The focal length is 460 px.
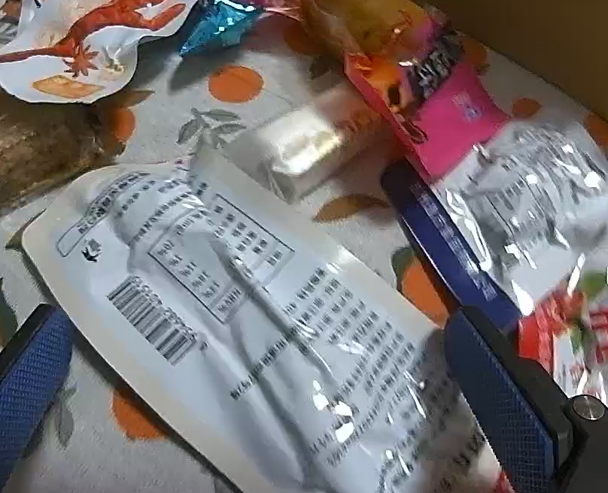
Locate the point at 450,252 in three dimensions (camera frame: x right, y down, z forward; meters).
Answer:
(0.043, 0.003, 0.133)

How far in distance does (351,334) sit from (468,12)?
0.512ft

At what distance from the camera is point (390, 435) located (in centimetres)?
10.1

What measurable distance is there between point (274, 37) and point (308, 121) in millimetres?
62

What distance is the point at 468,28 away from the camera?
187mm

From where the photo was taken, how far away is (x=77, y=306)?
112 mm

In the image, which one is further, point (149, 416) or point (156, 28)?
point (156, 28)

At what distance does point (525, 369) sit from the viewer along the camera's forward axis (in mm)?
85

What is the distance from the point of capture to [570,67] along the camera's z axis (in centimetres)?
16.8

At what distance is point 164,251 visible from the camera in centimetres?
11.2

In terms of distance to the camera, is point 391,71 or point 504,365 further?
point 391,71

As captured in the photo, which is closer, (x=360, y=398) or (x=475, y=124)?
(x=360, y=398)

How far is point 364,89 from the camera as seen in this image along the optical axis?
0.13 meters

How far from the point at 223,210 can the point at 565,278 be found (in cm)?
10.4

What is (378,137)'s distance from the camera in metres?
0.15

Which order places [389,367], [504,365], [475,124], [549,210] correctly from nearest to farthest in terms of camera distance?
[504,365] < [389,367] < [549,210] < [475,124]

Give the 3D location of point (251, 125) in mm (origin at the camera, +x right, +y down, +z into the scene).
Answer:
(-18, -42, 156)

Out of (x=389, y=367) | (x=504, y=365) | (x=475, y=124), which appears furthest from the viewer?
(x=475, y=124)

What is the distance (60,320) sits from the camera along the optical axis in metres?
0.10

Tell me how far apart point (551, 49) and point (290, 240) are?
0.15m

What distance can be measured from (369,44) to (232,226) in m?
0.08

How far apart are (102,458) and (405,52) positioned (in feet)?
0.50

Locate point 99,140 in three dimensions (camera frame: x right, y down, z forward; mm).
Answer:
(-67, -34, 140)
